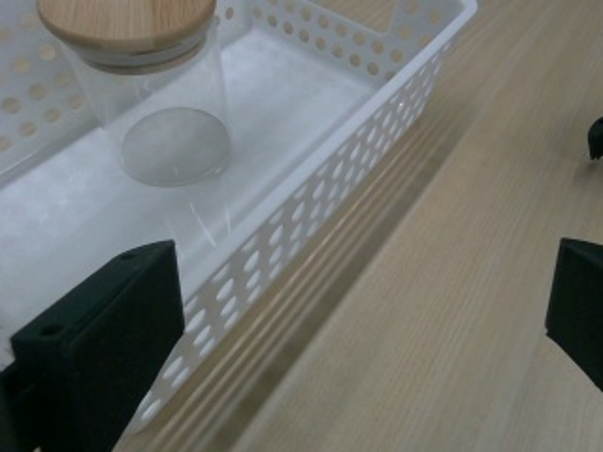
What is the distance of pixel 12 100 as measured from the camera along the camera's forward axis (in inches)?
8.33

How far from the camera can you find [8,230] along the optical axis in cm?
20.7

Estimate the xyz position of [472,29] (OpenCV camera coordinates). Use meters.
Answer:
(0.142, -0.163, 0.328)

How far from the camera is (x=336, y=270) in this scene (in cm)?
20.1

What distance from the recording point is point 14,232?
0.677 ft

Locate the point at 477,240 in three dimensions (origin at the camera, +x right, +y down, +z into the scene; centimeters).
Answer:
(9.5, 0.8, 21.3)

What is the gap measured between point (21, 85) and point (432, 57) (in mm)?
199

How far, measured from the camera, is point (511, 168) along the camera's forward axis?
0.244 m

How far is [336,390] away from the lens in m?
0.170

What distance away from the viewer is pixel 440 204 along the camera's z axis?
0.226 metres

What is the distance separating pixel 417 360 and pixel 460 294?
42 millimetres

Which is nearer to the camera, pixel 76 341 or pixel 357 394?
pixel 76 341

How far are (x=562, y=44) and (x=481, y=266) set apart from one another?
24.5 cm

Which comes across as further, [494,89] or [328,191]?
[494,89]

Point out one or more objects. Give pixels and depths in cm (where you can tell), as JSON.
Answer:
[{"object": "jar", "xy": [144, 104], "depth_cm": 17.8}, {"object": "basket wall", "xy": [309, 234]}]

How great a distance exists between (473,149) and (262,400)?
0.192m

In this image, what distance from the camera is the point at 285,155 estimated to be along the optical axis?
239mm

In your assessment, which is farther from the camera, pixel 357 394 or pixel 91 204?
pixel 91 204
